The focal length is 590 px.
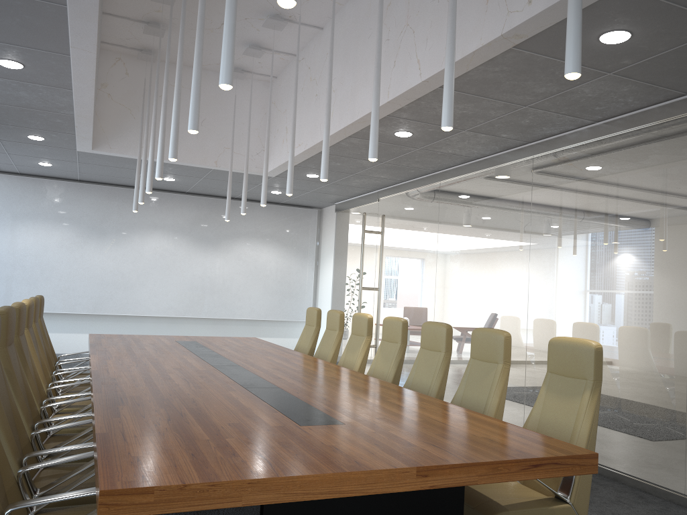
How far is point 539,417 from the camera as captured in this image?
408 centimetres

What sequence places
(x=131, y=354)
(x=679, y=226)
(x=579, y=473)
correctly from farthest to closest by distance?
(x=131, y=354) > (x=679, y=226) > (x=579, y=473)

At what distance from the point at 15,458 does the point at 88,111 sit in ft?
15.0

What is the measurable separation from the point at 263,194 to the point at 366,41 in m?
2.15

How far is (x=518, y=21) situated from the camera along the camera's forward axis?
401 centimetres

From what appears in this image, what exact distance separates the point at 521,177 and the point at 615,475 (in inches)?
135

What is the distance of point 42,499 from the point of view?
2475mm

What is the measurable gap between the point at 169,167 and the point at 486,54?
640cm

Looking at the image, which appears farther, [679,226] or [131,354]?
[131,354]

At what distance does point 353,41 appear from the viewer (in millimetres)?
6657

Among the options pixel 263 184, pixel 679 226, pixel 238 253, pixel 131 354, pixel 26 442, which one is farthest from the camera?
pixel 238 253

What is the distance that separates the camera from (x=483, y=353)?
472cm

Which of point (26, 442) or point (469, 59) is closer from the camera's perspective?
point (26, 442)

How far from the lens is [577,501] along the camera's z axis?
11.7 ft

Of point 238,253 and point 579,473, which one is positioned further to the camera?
point 238,253

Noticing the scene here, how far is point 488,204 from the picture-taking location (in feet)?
25.3

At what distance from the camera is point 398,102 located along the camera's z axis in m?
5.77

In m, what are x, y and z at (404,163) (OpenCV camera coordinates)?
(0.86, -1.33, 8.45)

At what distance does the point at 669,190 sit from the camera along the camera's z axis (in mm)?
5313

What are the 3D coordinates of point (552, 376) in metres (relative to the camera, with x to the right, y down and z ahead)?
(1.44, 0.82, 4.11)

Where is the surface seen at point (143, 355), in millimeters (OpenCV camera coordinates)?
(-1988, 976, 5907)

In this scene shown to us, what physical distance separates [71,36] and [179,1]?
2835 mm

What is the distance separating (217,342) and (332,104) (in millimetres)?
3336
